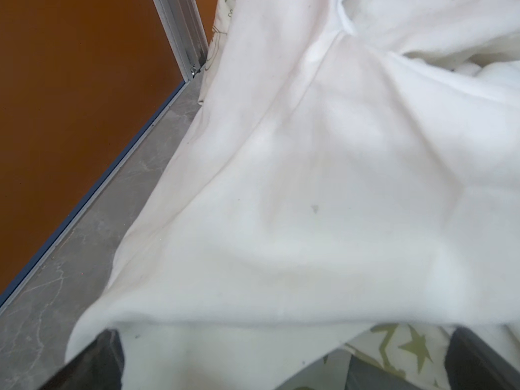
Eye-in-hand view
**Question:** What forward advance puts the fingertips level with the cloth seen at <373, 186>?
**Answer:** 0.025 m

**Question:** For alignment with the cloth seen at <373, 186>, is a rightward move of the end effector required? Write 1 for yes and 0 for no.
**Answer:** 1

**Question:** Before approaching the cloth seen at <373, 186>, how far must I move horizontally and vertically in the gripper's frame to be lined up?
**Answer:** right 0.027 m; up 0.035 m

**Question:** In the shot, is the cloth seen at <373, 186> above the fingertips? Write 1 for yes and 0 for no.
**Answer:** 1

